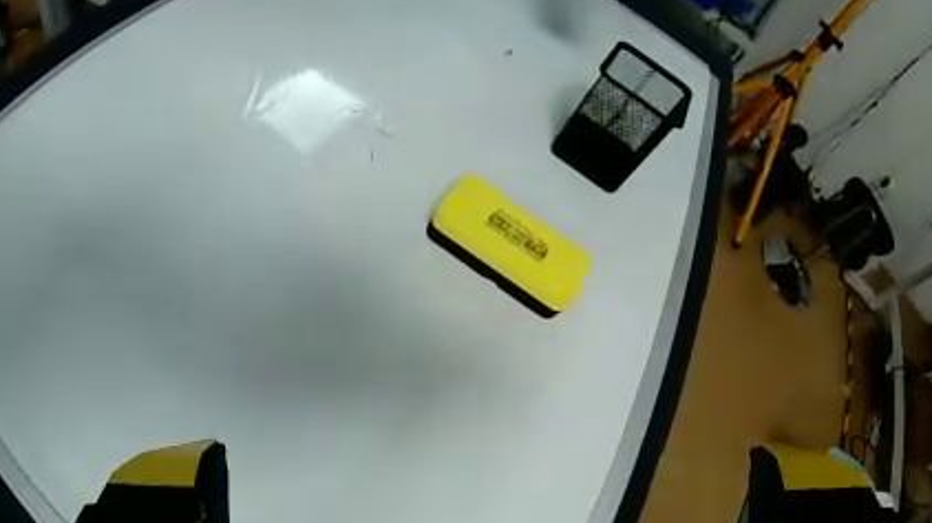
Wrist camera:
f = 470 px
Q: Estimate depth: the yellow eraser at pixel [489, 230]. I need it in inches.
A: I'd say 12.1 in.
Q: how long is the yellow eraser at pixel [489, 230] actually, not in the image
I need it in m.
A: About 0.109 m, I think.
